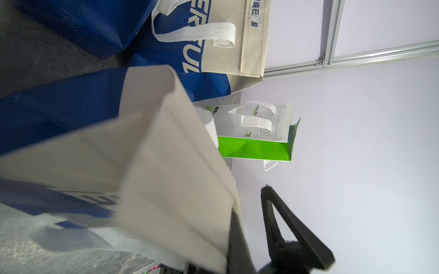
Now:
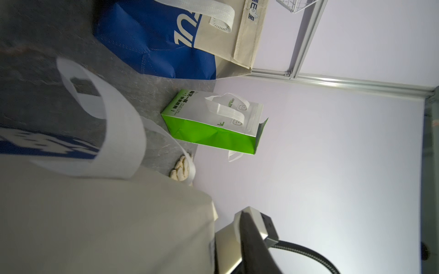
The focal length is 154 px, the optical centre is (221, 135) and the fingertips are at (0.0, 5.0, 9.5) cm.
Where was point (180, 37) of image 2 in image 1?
[188, 66]
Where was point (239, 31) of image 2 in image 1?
[243, 42]
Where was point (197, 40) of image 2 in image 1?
[203, 64]
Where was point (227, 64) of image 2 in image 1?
[238, 77]
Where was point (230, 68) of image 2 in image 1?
[242, 80]
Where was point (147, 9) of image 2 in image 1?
[158, 50]
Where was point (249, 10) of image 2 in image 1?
[251, 17]
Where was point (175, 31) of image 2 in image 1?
[183, 62]
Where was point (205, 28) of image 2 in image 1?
[209, 51]
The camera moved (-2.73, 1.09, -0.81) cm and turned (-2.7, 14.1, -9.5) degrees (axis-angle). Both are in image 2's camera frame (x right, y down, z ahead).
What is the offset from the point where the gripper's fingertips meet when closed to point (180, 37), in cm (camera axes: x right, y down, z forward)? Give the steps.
Same point in image 1: (188, 66)
Lens distortion: small
Corrected for the turn = (188, 66) rotated by (2.7, -14.1, 9.5) degrees = (158, 43)
Parallax in x = 158 - 180 = -22 px
Pixels from centre = 158 - 221 = -63 px
Depth = (focal length * move right - pixels from centre * move ahead) / parallax = (154 * (-2.73) - (-63) * (-0.81)) / (-22) = (-420.42 - 51.03) / (-22) = -471.45 / (-22) = 21.4 cm
Right of the camera ≈ -5.7 cm
Down from the camera ≈ -12.8 cm
Offset = (right, down, depth) - fingertips = (-5.7, -12.8, 21.4) - (0.0, 5.0, 9.5) = (-5.7, -17.8, 11.9) cm
Between the fingers? no
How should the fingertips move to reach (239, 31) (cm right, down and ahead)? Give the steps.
Same point in image 1: (243, 42)
Lens distortion: small, but non-square pixels can throw off triangulation
Depth by eye ≈ 22.1 cm
Right of the camera ≈ 2.7 cm
Down from the camera ≈ -13.9 cm
Offset = (right, down, depth) - fingertips = (2.7, -13.9, 22.1) - (0.0, 5.0, 9.5) = (2.7, -18.9, 12.6) cm
Between the fingers? no
